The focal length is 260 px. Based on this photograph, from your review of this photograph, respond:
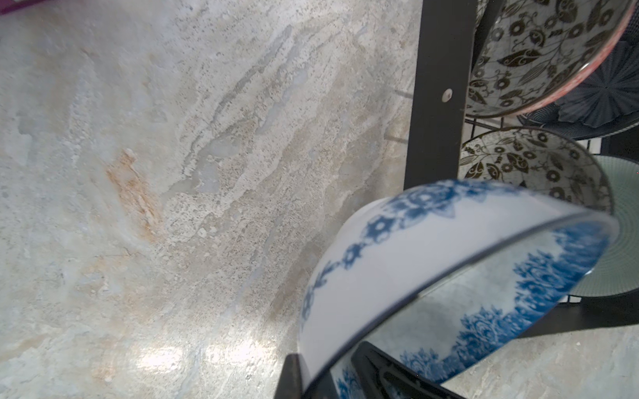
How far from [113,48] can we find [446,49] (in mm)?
221

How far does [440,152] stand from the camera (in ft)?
0.615

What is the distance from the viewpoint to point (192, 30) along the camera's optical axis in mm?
181

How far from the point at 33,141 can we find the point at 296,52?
17.8 cm

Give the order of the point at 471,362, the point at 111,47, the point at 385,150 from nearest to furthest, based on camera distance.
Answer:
the point at 471,362
the point at 111,47
the point at 385,150

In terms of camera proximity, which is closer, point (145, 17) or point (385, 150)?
point (145, 17)

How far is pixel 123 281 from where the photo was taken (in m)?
0.164

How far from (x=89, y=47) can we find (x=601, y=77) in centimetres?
39.3

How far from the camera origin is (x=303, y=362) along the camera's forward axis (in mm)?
77

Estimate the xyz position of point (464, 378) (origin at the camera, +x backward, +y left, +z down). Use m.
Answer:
(-0.279, -0.156, 0.182)

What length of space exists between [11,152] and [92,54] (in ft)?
0.234

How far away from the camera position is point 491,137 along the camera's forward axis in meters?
0.206

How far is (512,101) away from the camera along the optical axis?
203mm

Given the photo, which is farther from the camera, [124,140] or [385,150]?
[385,150]

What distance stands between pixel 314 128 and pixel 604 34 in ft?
0.592

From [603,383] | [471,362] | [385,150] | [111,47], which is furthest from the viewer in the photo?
[603,383]

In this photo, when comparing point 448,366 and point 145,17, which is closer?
point 448,366

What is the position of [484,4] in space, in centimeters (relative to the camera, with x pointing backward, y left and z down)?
(-18.3, -10.6, -11.7)

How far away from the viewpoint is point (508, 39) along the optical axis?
0.223 meters

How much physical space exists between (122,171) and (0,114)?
6.5 cm

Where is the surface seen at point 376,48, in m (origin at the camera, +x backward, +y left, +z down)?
(-0.236, -0.048, -0.120)

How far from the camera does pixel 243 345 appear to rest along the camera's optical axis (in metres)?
0.192

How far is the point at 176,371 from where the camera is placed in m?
0.175
